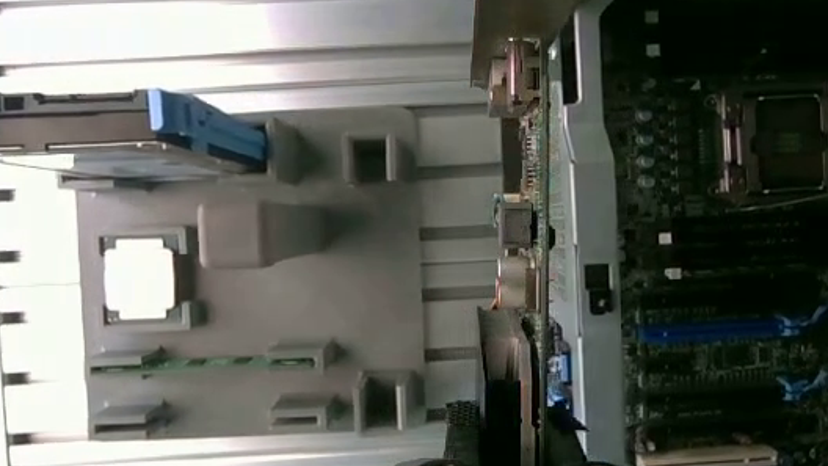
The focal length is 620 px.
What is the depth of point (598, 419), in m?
0.24
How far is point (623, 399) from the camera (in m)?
0.24
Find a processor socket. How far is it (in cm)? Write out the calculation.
Position in the image: (784, 134)
Edge pixels: (781, 83), (789, 191)
Apparent size = √((789 − 781)² + (191 − 83)²) = 108 px
Real size ≈ 6.9 cm
Distance from the camera = focal length × real size / apparent size = 620 × 6.9 / 108 = 39.6 cm
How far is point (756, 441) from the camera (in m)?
0.40
